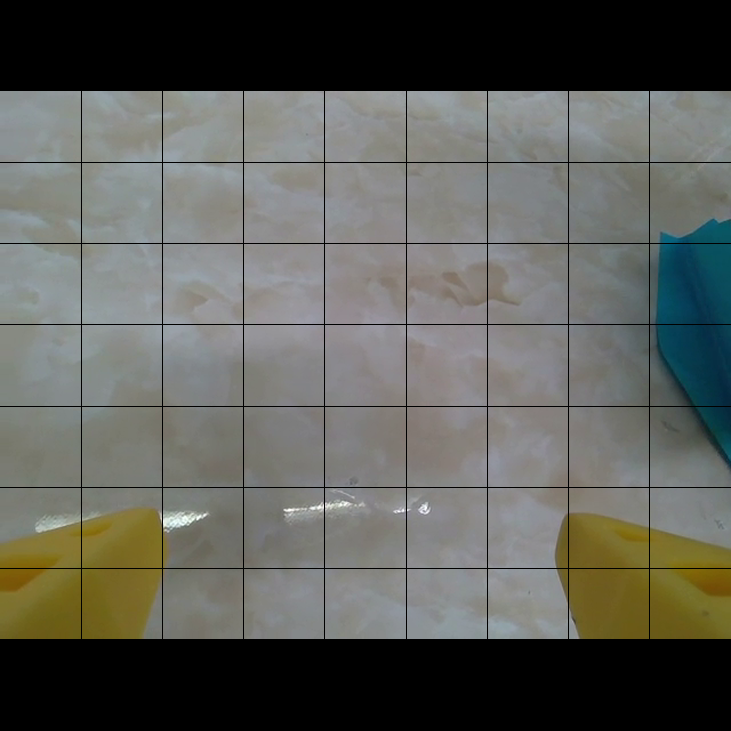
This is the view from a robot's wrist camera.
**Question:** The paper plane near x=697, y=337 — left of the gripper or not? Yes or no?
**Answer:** no

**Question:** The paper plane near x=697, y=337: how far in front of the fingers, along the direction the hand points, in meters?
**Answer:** 0.176 meters

